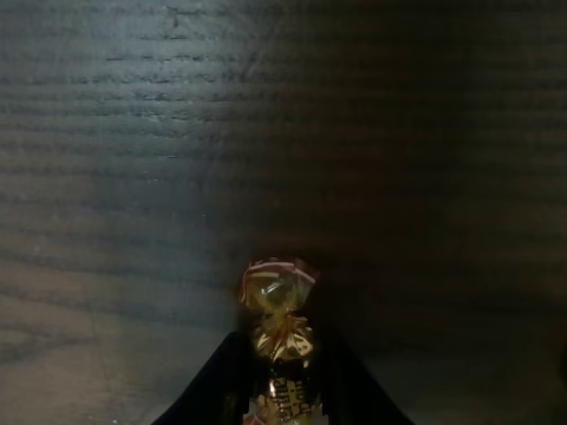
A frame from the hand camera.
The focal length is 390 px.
How far off is point (x=214, y=288) from whoever took this picture? Roughly is fine.
Answer: Maybe 92 millimeters.
How far into the scene is point (x=103, y=185), counting from the camera? Roughly is fine.
Answer: Maybe 85 millimeters.
What depth would a depth sensor at the camera report for point (x=344, y=288)? Roughly is fine.
Answer: The camera is 89 millimeters from point (x=344, y=288).
How far off is point (x=427, y=152) from whoever took this picture? Roughly is fine.
Answer: Point (x=427, y=152) sits about 78 millimeters away.
how far apart point (x=427, y=152) and point (x=103, y=185)
Roughly is fine.
Answer: 69 millimeters
